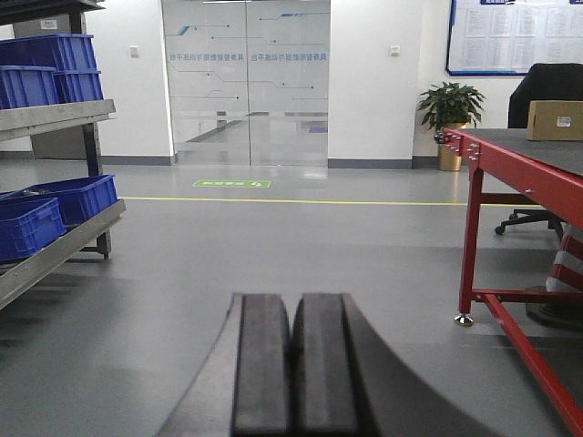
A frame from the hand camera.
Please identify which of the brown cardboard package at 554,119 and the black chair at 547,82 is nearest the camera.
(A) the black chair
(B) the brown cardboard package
B
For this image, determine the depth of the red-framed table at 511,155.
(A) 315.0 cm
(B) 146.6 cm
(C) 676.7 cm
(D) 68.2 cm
B
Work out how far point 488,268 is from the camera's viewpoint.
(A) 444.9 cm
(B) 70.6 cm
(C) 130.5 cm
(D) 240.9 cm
D
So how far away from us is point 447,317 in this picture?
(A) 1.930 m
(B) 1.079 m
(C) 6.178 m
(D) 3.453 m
A
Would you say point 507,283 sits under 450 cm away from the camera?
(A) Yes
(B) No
A
